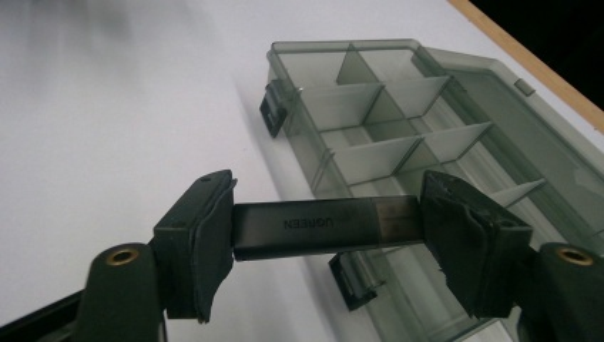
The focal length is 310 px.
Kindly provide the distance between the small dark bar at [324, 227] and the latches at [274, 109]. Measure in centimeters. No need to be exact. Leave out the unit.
13
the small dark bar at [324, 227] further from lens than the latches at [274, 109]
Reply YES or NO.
NO
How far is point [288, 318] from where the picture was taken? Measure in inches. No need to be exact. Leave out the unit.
6
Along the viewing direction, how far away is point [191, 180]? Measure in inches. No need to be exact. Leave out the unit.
7
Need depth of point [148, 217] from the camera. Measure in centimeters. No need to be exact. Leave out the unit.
17
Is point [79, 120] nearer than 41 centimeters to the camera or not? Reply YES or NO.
YES
